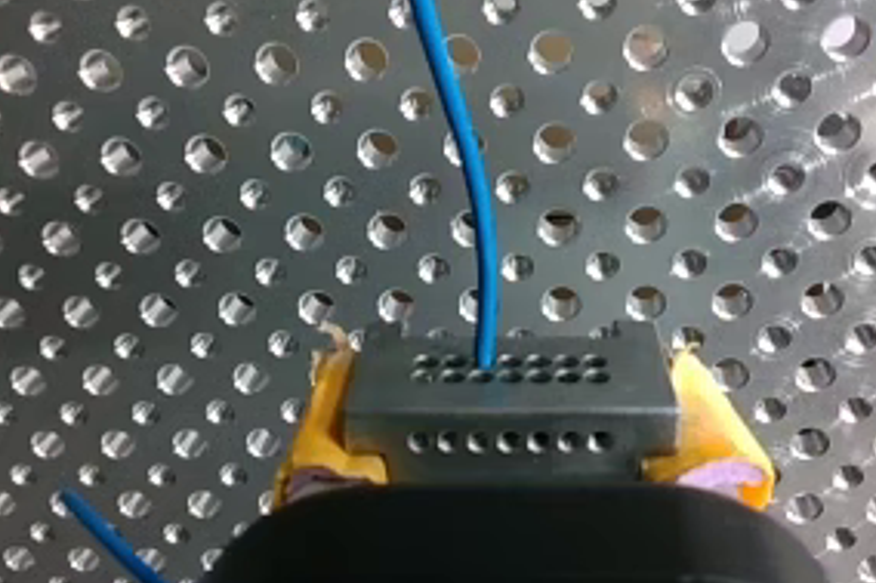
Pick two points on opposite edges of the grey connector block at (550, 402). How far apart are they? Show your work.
True size ≈ 4.2 cm
Opposite edges: (346, 405), (673, 401)
Apparent size = √((673 - 346)² + (405 - 401)²) = 327 px
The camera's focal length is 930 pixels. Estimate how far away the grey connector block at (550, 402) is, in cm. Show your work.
Depth = focal length × true size / apparent size = 930 × 4.2 / 327 = 11.9 cm
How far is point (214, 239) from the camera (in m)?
0.225
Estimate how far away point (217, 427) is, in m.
0.246
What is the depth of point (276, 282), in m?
0.227
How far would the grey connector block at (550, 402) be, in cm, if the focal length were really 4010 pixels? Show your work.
Depth = focal length × true size / apparent size = 4010 × 4.2 / 327 = 51.5 cm
